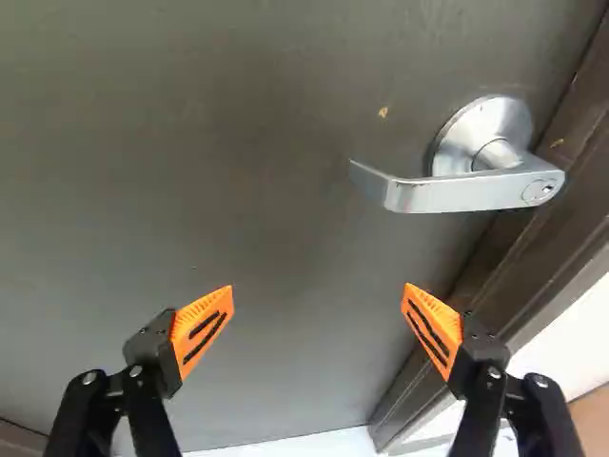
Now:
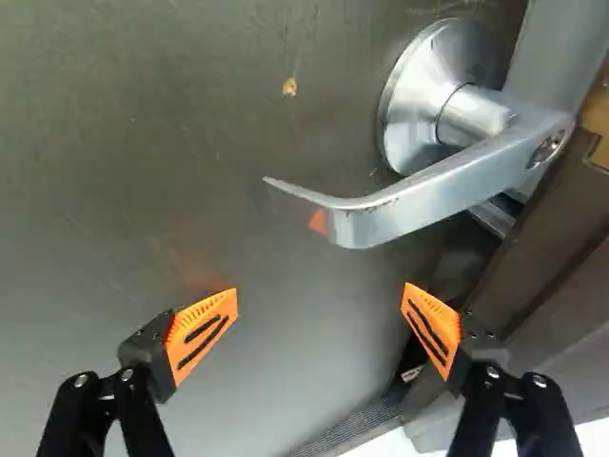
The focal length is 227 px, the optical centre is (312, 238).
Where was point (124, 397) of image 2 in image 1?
on the gripper
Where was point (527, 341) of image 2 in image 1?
[464, 287]
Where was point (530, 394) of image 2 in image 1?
on the gripper
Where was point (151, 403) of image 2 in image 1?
on the gripper
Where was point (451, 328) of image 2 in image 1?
on the gripper
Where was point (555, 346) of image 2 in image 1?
[478, 284]
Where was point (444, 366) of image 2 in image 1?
on the gripper
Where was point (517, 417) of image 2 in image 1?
on the gripper
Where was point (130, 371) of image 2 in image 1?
on the gripper
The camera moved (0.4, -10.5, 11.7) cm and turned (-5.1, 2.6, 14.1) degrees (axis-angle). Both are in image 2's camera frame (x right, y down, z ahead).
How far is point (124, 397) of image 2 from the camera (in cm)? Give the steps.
In image 1: it moves with the camera, so can't triangulate
Depth by eye ~ 9.0 cm
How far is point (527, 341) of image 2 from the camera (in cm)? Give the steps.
In image 1: (464, 287)
Lens distortion: small
With the camera's turn undone = (464, 287) rotated by (5.1, -2.6, -14.1) degrees = (453, 230)
Disparity in y = 230 - 341 = -111 px
Pixels from centre = 230 - 238 = -8 px
Depth = (focal length * move down - pixels from centre * move ahead) / disparity = (227 * (-10.5) - (-8) * 11.7) / (-111) = (-2383.5 - (-93.6)) / (-111) = -2289.9 / (-111) = 20.6 cm
